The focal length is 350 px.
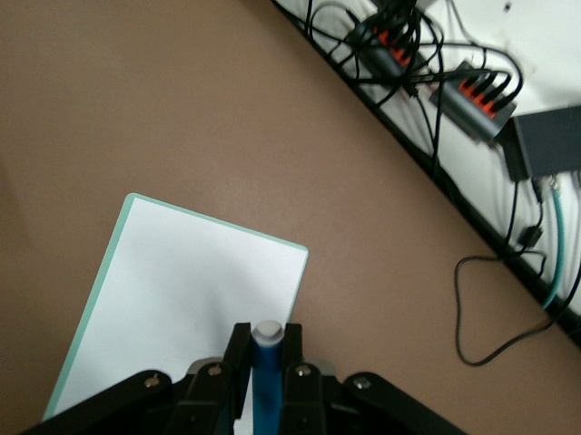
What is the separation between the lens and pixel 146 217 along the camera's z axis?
0.404 metres

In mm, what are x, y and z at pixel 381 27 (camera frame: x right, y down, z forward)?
(108, -233, 423)

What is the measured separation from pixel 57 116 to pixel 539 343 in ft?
2.127

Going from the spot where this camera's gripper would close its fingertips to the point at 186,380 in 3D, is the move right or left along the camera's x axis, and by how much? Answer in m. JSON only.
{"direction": "left", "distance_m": 0.026}

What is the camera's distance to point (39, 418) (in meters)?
0.372

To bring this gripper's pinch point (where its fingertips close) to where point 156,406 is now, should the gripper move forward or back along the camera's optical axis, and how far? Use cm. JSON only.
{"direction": "back", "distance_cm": 6.0}

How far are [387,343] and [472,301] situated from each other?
122mm

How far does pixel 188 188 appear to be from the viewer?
41.4cm

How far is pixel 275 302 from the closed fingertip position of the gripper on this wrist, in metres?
0.248

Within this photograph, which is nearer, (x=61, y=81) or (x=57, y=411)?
(x=57, y=411)

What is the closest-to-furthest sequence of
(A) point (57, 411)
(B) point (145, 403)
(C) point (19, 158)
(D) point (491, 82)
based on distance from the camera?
1. (B) point (145, 403)
2. (A) point (57, 411)
3. (C) point (19, 158)
4. (D) point (491, 82)

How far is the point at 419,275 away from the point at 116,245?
0.360m

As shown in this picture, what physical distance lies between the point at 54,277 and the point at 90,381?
121 mm

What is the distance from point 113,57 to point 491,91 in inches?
18.37

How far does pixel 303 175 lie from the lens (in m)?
0.430

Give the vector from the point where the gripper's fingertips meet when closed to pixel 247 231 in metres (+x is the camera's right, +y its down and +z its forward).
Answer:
(-0.043, -0.045, 0.251)

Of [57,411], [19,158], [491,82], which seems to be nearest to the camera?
[57,411]

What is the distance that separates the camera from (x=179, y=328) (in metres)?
0.394

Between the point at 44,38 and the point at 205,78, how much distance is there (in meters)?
0.193

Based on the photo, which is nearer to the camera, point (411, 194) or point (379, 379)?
point (379, 379)

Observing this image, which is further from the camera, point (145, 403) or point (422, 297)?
point (422, 297)

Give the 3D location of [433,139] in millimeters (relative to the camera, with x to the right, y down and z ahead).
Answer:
(183, -104, 454)

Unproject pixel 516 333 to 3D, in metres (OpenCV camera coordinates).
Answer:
(0.281, 0.144, 0.436)

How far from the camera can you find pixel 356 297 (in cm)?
42.1

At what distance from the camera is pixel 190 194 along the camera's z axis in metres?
0.413

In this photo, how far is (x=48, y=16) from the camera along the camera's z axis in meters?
0.418

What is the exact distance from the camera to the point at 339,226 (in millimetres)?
428
